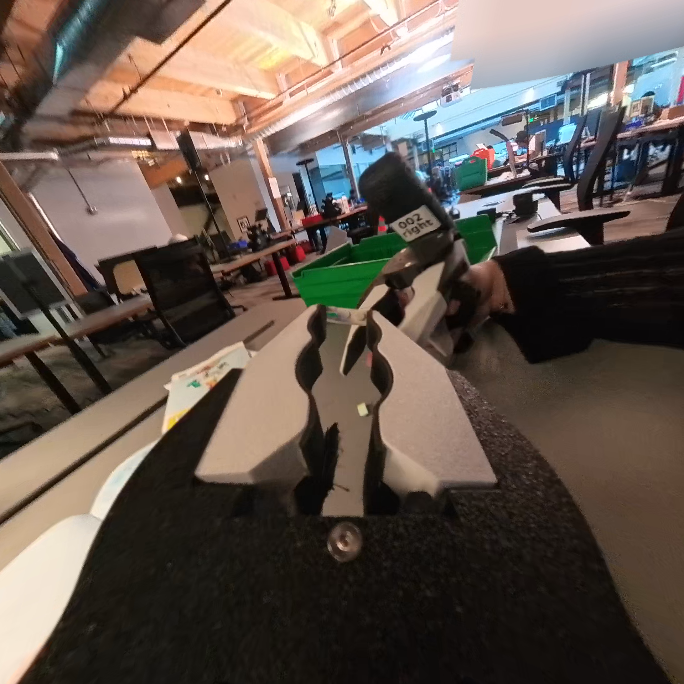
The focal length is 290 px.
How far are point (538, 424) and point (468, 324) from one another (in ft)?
0.33

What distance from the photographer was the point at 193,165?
2.81 meters

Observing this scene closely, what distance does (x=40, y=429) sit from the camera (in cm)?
223.7

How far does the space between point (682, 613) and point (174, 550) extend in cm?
19.6

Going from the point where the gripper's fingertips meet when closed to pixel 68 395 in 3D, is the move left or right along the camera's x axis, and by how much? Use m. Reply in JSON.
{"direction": "left", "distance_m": 1.876}

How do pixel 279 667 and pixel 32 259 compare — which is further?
pixel 32 259

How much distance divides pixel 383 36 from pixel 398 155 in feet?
21.11

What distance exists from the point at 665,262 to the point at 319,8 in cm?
586.8

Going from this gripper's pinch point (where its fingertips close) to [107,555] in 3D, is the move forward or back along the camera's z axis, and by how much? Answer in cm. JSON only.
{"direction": "back", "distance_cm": 10.1}

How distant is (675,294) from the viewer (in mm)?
245

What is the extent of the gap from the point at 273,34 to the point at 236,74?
137.1 cm

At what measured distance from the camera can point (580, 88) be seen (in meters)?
4.53

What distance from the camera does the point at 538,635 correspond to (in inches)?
1.58

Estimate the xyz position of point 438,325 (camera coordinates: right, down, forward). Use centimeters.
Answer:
(7.5, -1.3, 22.3)

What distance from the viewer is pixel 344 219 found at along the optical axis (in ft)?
14.87

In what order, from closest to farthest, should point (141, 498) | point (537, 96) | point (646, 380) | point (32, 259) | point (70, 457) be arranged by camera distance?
point (141, 498)
point (646, 380)
point (70, 457)
point (32, 259)
point (537, 96)

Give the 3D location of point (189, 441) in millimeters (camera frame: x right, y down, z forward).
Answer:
(-38, 25, 71)

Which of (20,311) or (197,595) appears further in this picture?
(20,311)

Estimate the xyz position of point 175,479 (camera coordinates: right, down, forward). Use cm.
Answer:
(-3.6, 3.0, 6.3)

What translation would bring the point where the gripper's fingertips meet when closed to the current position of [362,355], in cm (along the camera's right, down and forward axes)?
(2.7, 3.3, 22.7)

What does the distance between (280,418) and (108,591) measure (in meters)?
0.04

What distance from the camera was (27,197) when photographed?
4824mm

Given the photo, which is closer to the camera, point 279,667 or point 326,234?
point 279,667

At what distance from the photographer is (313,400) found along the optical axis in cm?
8.4

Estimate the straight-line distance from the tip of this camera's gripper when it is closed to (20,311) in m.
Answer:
2.13

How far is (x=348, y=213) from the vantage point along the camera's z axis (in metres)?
4.34

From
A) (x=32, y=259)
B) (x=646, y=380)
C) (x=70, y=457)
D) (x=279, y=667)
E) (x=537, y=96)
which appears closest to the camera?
(x=279, y=667)
